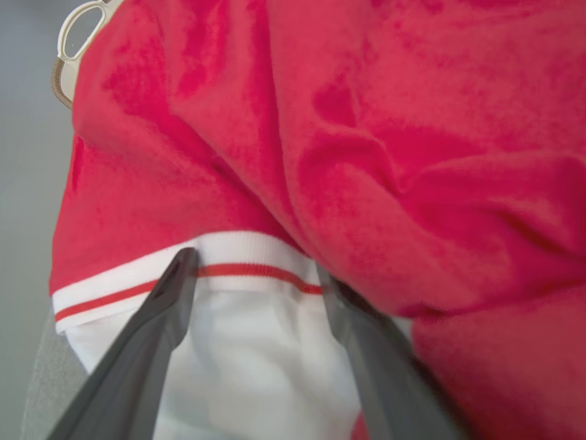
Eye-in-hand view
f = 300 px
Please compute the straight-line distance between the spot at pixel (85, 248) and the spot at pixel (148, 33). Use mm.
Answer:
~92 millimetres
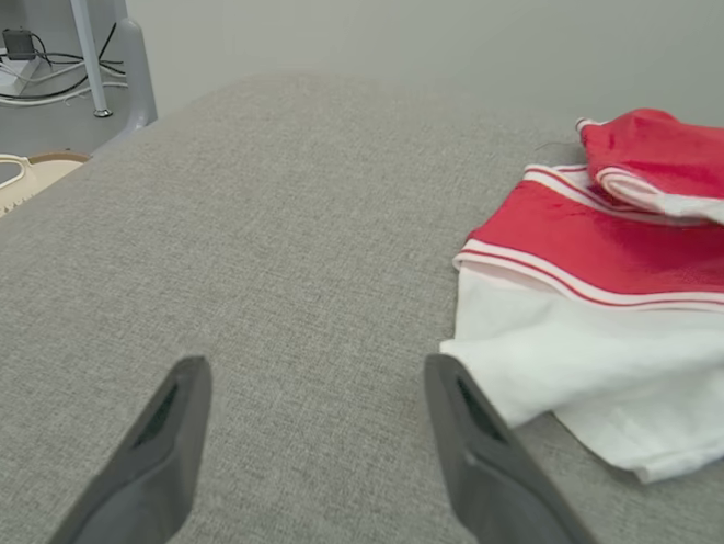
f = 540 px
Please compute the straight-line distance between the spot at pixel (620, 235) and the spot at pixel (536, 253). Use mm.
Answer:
~41 millimetres
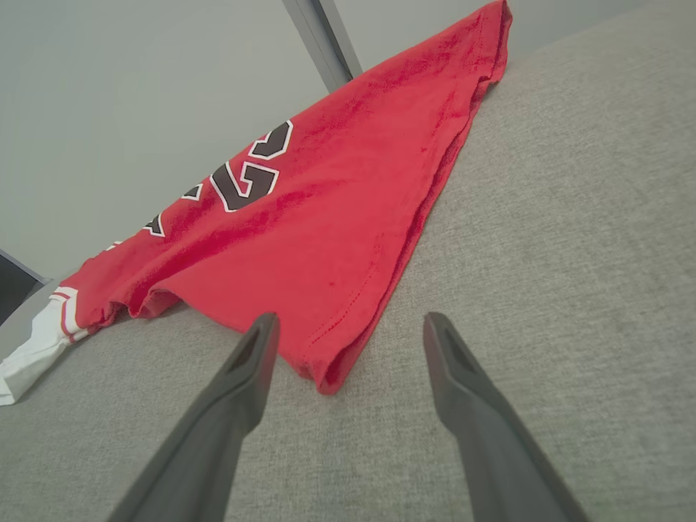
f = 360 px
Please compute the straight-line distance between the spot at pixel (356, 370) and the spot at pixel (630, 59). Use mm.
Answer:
~243 millimetres
